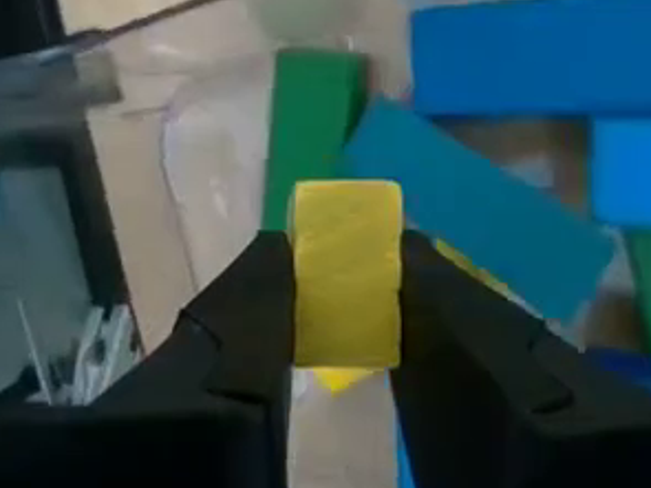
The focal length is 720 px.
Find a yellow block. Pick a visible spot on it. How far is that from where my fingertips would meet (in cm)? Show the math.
Where the fingertips would meet: pixel (351, 259), depth: about 10.9 cm
Yellow block: pixel (349, 221), depth: about 9.5 cm
Ahead = object depth - fingertip depth = 9.5 - 10.9 = -1.4 cm
Right of the fingertips: about -0.1 cm
Down from the fingertips: about -0.7 cm
Straight-line distance = sqrt(ahead^2 + right^2 + down^2) = sqrt((-1.4)^2 + (-0.1)^2 + (-0.7)^2) = 1.6 cm
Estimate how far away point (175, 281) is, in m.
0.267
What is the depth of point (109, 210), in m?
0.274
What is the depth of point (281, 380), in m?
0.064
